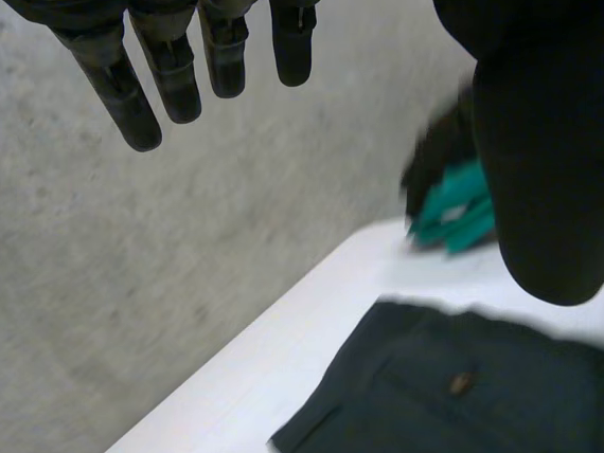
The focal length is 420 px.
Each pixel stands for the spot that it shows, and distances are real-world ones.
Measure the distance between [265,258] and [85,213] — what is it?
0.322m

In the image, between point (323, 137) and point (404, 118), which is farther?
point (404, 118)

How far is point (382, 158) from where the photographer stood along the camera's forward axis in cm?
108.5

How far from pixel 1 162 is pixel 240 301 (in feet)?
1.345

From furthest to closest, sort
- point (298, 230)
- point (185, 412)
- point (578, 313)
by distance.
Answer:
1. point (298, 230)
2. point (185, 412)
3. point (578, 313)

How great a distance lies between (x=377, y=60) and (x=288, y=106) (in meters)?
0.387

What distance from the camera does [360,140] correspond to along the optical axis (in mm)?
1041

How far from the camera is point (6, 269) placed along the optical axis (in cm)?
53.5

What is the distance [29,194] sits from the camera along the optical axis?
1.852 feet

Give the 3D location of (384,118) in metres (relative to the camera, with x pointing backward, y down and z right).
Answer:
(-1.119, -0.290, 0.220)

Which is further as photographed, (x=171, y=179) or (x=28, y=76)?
(x=171, y=179)

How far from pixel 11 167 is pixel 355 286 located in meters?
0.518

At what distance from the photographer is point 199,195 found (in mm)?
731

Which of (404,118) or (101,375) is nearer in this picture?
(101,375)

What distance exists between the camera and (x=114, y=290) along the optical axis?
24.24 inches

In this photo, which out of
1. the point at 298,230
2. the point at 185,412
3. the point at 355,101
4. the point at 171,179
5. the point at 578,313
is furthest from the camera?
the point at 355,101

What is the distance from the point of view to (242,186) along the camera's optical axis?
0.790 metres

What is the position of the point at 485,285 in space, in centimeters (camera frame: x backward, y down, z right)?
(-48.6, 7.0, 21.7)

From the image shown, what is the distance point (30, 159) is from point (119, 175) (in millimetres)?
117

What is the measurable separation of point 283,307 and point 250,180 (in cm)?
25.0

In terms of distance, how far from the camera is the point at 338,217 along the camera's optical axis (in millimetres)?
948

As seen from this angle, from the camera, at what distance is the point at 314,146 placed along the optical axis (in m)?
0.932

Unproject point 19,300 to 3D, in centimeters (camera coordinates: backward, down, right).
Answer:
(-53.8, 9.6, -36.8)
